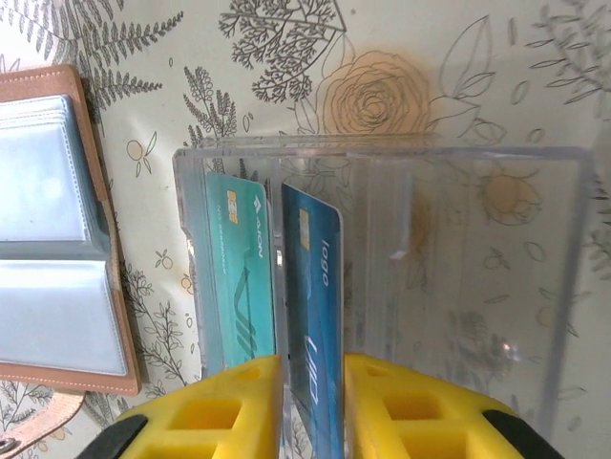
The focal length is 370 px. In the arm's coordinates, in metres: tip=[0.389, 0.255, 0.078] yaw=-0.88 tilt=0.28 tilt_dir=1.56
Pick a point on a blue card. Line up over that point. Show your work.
Blue card: pixel (320, 306)
Spot straight below the gripper: (315, 363)
Offset right in the picture ~ 0.002 m
Offset up in the picture ~ 0.017 m
Picture right, in the arm's axes = (cos(yaw), sin(yaw)) = (cos(-0.88), sin(-0.88)) = (0.637, -0.771)
Picture up, in the arm's axes = (-sin(yaw), cos(yaw)) = (0.771, 0.637)
Move = offset right * picture right + offset up * picture up = 0.002 * (0.637, -0.771) + 0.017 * (0.771, 0.637) = (0.014, 0.009) m
New position = tip + move = (0.389, 0.255) + (0.014, 0.009) = (0.403, 0.264) m
Length of the move = sqrt(0.014**2 + 0.009**2) = 0.017 m
Already lined up (within 0.02 m)? 0.017 < 0.02, so yes
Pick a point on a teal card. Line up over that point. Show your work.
Teal card: pixel (239, 277)
Spot straight below the gripper: (315, 363)
Offset right in the picture ~ -0.030 m
Offset up in the picture ~ 0.012 m
Picture right, in the arm's axes = (cos(yaw), sin(yaw)) = (cos(-0.88), sin(-0.88)) = (0.637, -0.771)
Picture up, in the arm's axes = (-sin(yaw), cos(yaw)) = (0.771, 0.637)
Move = offset right * picture right + offset up * picture up = -0.030 * (0.637, -0.771) + 0.012 * (0.771, 0.637) = (-0.010, 0.031) m
New position = tip + move = (0.389, 0.255) + (-0.010, 0.031) = (0.379, 0.286) m
Length of the move = sqrt((-0.010)**2 + 0.031**2) = 0.033 m
Already lined up (within 0.02 m)? 0.033 >= 0.02, so no
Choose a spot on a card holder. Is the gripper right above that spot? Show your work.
Card holder: pixel (48, 239)
Spot straight below the gripper: (315, 363)
Offset right in the picture ~ -0.137 m
Offset up in the picture ~ 0.012 m
Picture right, in the arm's axes = (cos(yaw), sin(yaw)) = (cos(-0.88), sin(-0.88)) = (0.637, -0.771)
Picture up, in the arm's axes = (-sin(yaw), cos(yaw)) = (0.771, 0.637)
Move = offset right * picture right + offset up * picture up = -0.137 * (0.637, -0.771) + 0.012 * (0.771, 0.637) = (-0.078, 0.113) m
New position = tip + move = (0.389, 0.255) + (-0.078, 0.113) = (0.311, 0.368) m
Length of the move = sqrt((-0.078)**2 + 0.113**2) = 0.137 m
Lined up (within 0.02 m)? 0.137 >= 0.02, so no
